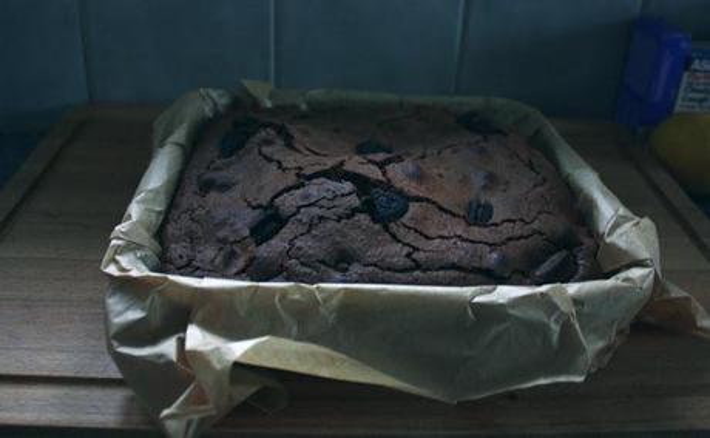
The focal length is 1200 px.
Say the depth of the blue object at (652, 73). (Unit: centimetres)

Roughly 76.7 cm from the viewpoint.

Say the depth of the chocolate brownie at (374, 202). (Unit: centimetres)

Roughly 63.1 cm from the viewpoint.

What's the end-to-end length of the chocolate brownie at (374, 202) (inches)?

Estimated 8.4 in.

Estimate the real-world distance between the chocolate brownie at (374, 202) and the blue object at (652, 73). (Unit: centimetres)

Best guess: 24.1 cm.

